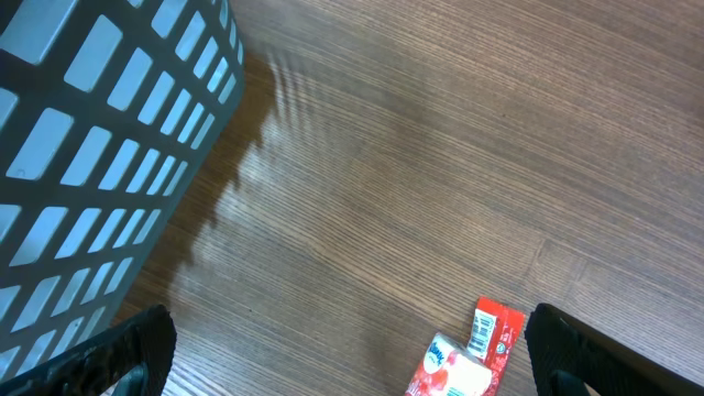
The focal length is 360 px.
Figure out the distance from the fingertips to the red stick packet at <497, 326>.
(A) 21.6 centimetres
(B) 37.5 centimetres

(A) 21.6 centimetres

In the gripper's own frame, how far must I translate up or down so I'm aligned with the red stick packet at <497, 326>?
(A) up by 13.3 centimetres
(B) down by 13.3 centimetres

(B) down by 13.3 centimetres

